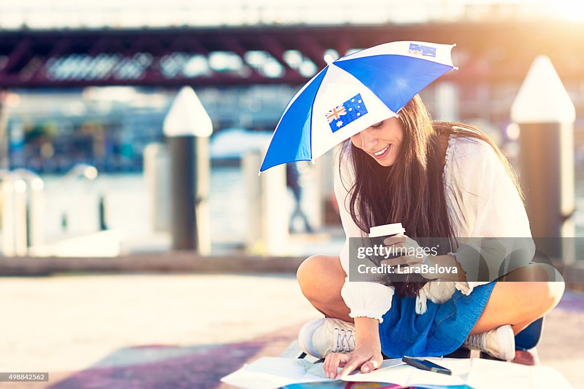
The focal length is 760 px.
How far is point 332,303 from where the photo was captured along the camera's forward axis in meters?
2.70

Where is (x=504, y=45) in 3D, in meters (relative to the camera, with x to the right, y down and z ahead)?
(10.68, -7.50, 38.03)

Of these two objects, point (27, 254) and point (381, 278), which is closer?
point (381, 278)

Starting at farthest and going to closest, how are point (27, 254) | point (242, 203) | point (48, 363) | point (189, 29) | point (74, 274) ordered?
1. point (189, 29)
2. point (242, 203)
3. point (27, 254)
4. point (74, 274)
5. point (48, 363)

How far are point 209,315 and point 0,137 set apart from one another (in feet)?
266

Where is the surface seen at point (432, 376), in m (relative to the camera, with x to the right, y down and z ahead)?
(0.41, 0.53, 2.20)

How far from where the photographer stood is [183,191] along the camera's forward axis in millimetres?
6746

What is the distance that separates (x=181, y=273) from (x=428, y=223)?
12.8 ft

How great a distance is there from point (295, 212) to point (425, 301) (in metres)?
10.6

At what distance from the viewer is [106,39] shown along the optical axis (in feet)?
131

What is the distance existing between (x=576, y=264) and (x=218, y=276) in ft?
8.56

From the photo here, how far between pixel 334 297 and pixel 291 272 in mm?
3269

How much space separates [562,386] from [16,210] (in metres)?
7.06

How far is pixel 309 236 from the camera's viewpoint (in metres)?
12.1

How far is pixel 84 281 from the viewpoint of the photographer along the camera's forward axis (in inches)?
227

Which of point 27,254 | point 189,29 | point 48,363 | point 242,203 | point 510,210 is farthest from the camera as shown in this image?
point 189,29

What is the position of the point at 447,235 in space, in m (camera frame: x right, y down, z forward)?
(0.50, 0.13, 2.41)

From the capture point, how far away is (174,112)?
684 cm

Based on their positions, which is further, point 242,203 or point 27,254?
point 242,203

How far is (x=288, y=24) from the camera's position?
1464 inches

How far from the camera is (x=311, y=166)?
536 inches

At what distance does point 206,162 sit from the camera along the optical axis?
691 centimetres

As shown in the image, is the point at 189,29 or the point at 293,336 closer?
the point at 293,336
